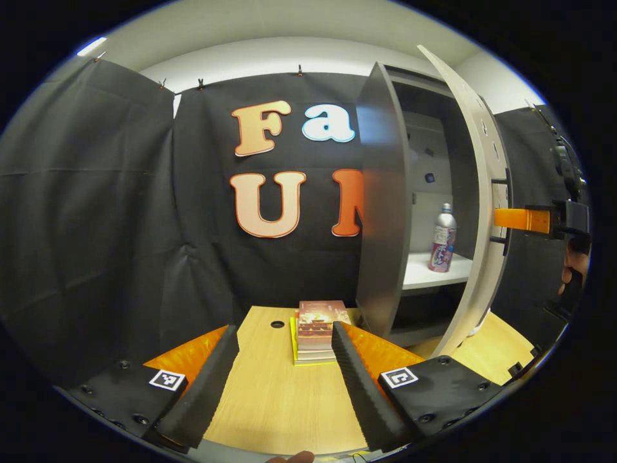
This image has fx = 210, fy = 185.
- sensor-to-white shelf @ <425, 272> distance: 492 millimetres
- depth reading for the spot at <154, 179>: 649 millimetres
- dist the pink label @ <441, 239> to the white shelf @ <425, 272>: 110 millimetres
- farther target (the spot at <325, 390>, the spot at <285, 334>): the spot at <285, 334>
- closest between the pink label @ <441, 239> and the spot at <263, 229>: the pink label @ <441, 239>
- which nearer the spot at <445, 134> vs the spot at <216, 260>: the spot at <445, 134>
